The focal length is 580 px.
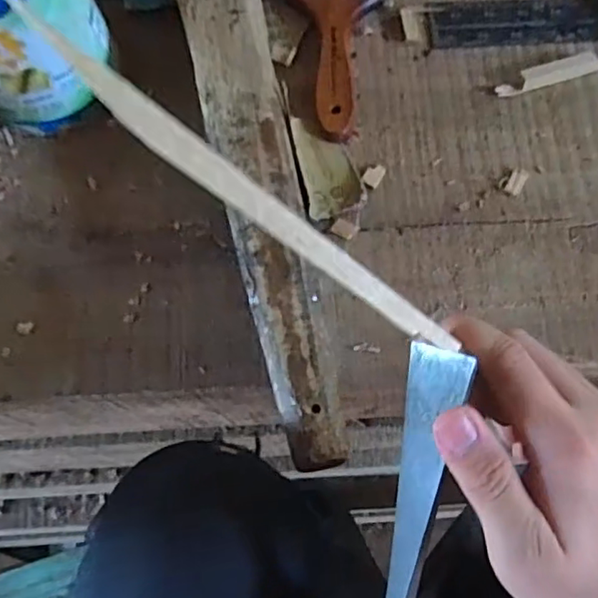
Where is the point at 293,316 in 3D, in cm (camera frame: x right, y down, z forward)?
(0.0, 1.2, 33.0)

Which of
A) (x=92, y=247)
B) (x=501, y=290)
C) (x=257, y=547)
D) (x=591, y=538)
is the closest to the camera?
(x=591, y=538)

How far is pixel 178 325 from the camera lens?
0.391 metres

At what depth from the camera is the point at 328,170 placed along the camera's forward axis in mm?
416

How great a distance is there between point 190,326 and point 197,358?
2.2cm

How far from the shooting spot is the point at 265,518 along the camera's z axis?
0.281 meters

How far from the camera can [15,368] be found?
1.301 ft

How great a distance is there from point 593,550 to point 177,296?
0.963 feet

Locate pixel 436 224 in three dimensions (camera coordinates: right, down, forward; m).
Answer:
(0.094, -0.048, 0.388)

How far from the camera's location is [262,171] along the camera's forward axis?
1.211ft

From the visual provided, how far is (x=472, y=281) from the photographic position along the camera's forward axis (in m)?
0.367

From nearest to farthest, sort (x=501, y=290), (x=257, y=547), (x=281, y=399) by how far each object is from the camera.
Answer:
(x=257, y=547) → (x=281, y=399) → (x=501, y=290)

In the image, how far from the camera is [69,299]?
408 mm

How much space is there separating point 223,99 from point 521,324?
0.732 feet

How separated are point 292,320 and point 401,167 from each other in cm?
15.0

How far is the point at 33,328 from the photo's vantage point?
40.4 cm

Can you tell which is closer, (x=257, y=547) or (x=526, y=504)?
(x=526, y=504)

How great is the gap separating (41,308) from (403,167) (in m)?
0.246

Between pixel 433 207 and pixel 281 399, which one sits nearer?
pixel 281 399

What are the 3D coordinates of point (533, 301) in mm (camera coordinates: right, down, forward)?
(151, 1, 353)

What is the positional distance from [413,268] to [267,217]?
0.215m

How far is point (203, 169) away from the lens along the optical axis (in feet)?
0.567

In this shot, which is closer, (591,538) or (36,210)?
(591,538)
